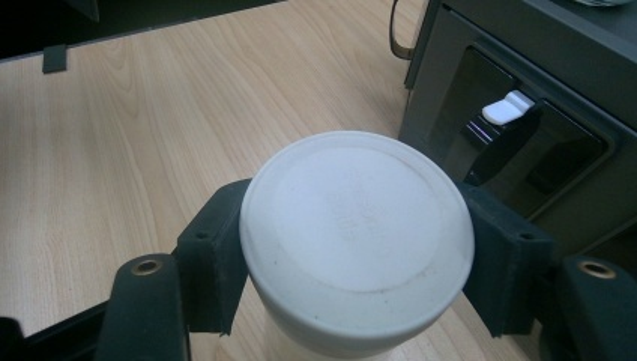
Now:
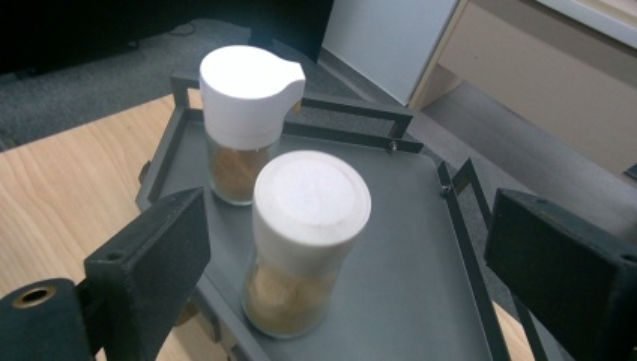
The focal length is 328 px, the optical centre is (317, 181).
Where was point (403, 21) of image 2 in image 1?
out of view
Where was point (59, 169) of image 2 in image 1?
[264, 35]
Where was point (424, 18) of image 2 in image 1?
out of view
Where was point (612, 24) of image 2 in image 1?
out of view
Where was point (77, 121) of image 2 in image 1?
hidden
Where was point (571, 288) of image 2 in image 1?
on the gripper
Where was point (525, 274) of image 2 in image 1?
on the gripper
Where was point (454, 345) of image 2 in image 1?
out of view
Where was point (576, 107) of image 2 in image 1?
out of view
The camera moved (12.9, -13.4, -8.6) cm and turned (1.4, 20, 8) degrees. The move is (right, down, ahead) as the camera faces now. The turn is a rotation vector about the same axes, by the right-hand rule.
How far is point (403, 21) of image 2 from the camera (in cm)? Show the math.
Match in image 1: out of view, so can't triangulate
Depth by eye ≈ 153.2 cm
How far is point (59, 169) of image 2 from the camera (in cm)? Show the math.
Match in image 1: (264, 35)
Lens distortion: small
With the camera's turn undone = (264, 35) rotated by (-1.4, -20, -8) degrees = (112, 43)
Disparity in y = 43 − 169 = -126 px
Pixels from centre = 43 − 181 = -138 px
Depth = (focal length × move down − pixels from centre × move ahead) ÷ disparity = (328 × (-13.4) − (-138) × (-8.6)) ÷ (-126) = (-4395.2 − 1186.8) ÷ (-126) = -5582 ÷ (-126) = 44.3 cm
